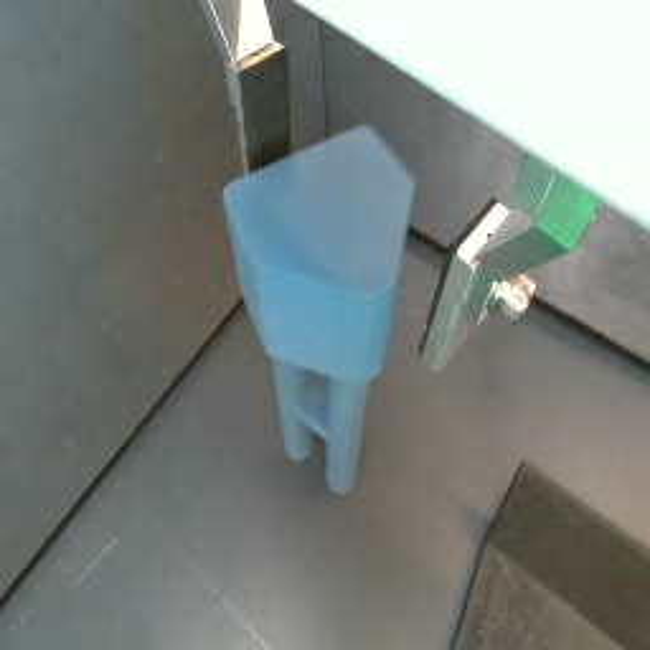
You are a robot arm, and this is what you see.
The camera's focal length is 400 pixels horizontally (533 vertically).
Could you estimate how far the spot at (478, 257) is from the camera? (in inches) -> 3.9 inches from the camera.
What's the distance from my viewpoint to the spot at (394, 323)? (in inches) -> 11.9 inches, roughly.
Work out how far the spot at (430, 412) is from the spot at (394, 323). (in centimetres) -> Looks like 5.9 centimetres.
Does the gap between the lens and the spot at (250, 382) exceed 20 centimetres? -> Yes
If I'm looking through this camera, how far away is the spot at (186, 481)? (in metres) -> 0.249 metres or so.
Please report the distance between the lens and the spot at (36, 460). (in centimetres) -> Around 22.3 centimetres.
